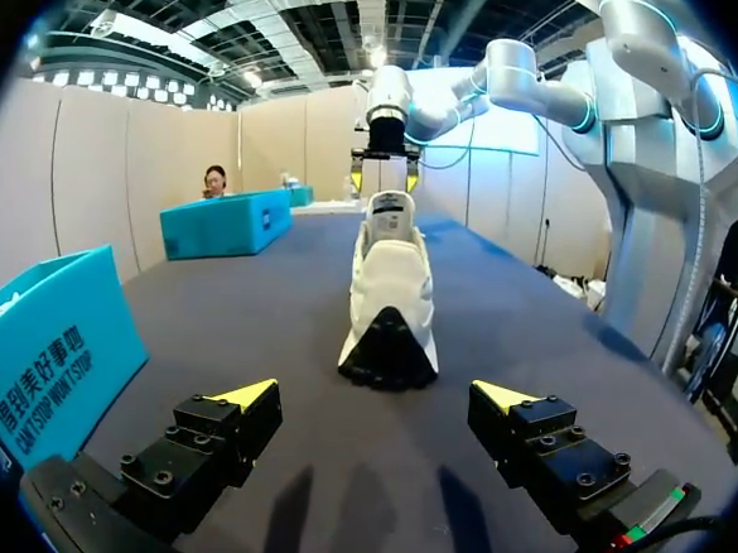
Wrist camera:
Let me know whether the spot at pixel <371, 413> is farther from the camera than 100 mm.
Options: Yes | No
Yes
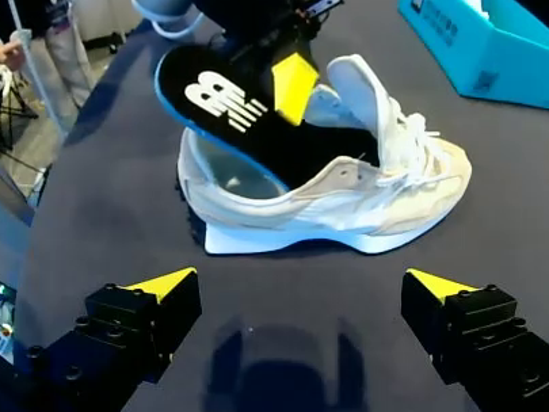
Let me know whether the spot at pixel <445, 48> is farther from the camera than 300 mm.
Options: Yes | No
Yes
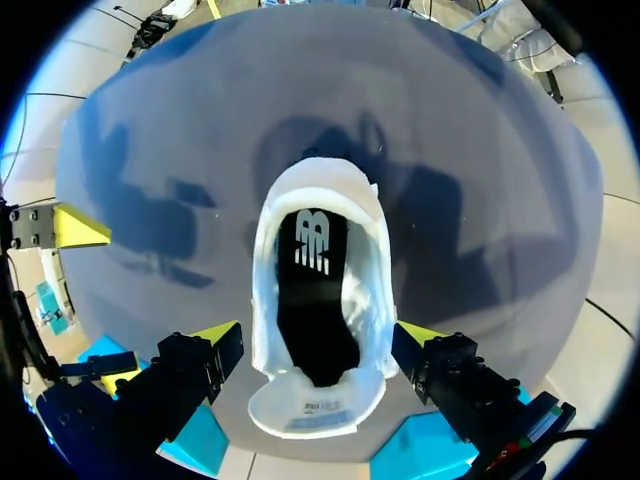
Let me know whether the spot at pixel <253, 219> is farther from the camera than 500 mm.
Options: Yes | No
No
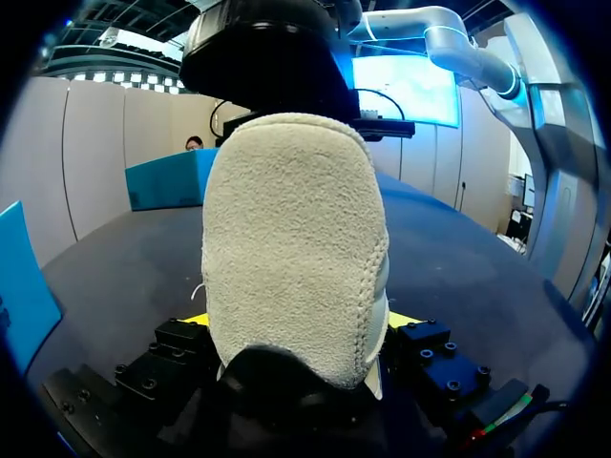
Let me know whether the spot at pixel <155, 313> is farther from the camera than 50 mm.
Options: No | Yes
Yes
